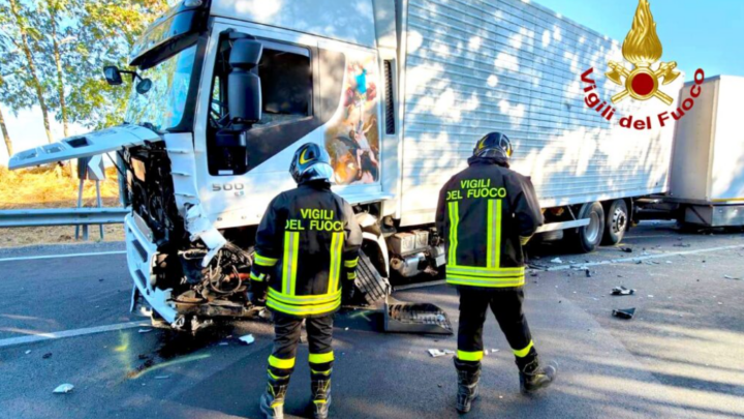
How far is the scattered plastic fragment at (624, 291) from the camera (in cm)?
519.7
